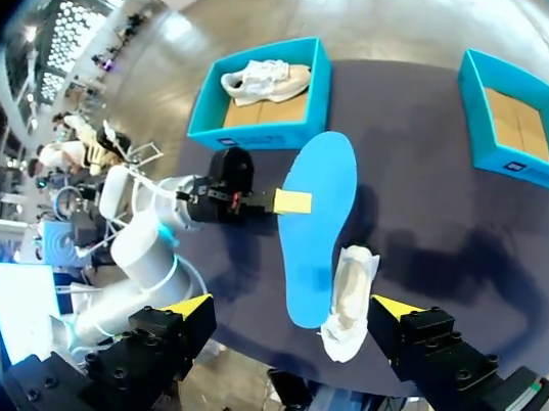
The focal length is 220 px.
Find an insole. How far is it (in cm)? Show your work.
Pixel: (324, 168)
Edge pixels: (278, 220), (337, 233)
Apparent size = √((337 − 278)² + (233 − 220)²) = 60 px
Real size ≈ 7.1 cm
Depth = focal length × real size ÷ apparent size = 220 × 7.1 ÷ 60 = 26.0 cm
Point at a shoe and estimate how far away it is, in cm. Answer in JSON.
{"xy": [274, 81], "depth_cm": 51.9}
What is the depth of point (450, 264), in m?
0.40
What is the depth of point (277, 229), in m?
0.57
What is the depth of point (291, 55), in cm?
49.0
